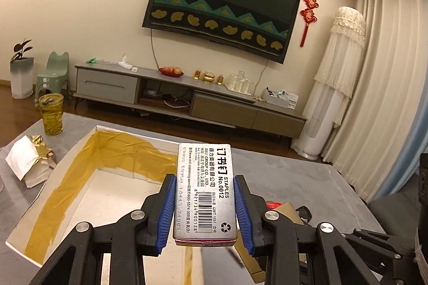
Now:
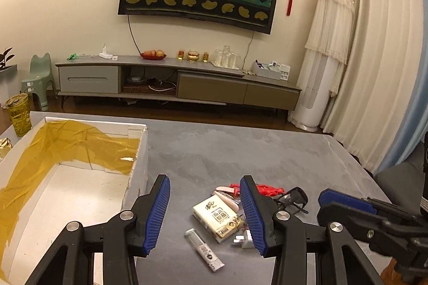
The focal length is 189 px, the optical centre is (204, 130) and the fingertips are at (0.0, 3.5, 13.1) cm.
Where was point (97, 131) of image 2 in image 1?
[150, 146]
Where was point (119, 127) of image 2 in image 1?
[169, 145]
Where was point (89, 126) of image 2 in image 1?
[143, 140]
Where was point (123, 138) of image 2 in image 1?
[173, 155]
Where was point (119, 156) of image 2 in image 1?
[165, 169]
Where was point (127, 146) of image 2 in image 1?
[174, 161]
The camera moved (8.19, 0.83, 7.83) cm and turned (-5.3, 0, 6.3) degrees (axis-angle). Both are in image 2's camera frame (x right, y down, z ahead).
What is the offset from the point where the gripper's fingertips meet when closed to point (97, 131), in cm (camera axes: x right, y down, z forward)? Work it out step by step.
Match in image 1: (150, 146)
Lens distortion: too large to triangulate
Depth by eye ≈ 29.9 cm
Right of the camera ≈ -19.0 cm
Down from the camera ≈ 0.3 cm
From the fingertips = (right, down, depth) − fingertips = (-19.0, 0.3, 29.9) − (0.0, 3.5, 13.1) = (-19.0, -3.2, 16.8) cm
Between the fingers? no
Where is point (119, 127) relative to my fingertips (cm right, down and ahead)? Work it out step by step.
Match in image 1: (169, 145)
Lens distortion: too large to triangulate
Depth by eye ≈ 30.0 cm
Right of the camera ≈ -14.5 cm
Down from the camera ≈ -0.5 cm
From the fingertips = (right, down, depth) − fingertips = (-14.5, -0.5, 30.0) − (0.0, 3.5, 13.1) = (-14.5, -4.0, 16.9) cm
Between the fingers? no
